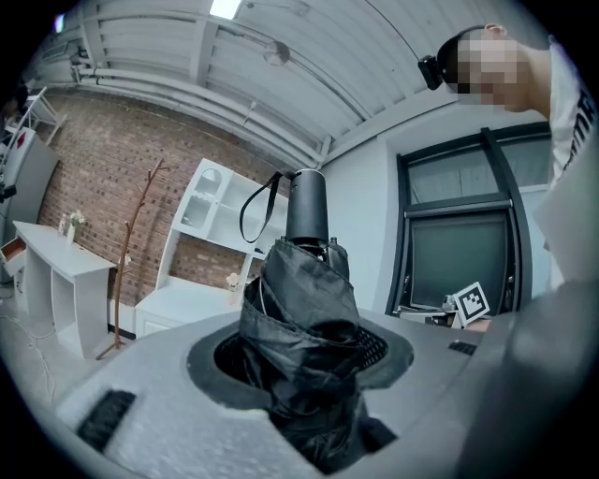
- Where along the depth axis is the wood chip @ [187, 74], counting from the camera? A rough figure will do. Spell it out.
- Wood chip not visible
